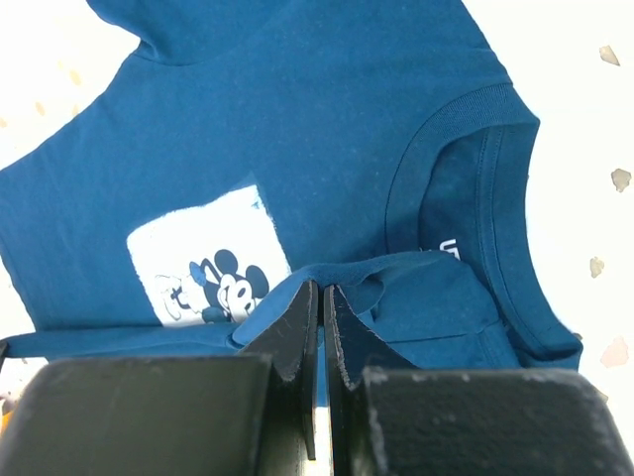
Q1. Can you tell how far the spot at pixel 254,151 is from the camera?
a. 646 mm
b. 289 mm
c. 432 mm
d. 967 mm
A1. b.

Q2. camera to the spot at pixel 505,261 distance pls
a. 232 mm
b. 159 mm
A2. a.

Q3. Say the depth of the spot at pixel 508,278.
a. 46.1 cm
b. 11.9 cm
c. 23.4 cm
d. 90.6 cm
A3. c.

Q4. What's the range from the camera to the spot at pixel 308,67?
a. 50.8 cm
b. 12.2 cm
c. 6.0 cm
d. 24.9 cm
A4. d.

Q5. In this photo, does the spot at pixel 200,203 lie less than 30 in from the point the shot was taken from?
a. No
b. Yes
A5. b.

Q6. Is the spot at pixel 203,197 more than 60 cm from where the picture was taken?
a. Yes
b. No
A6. b.

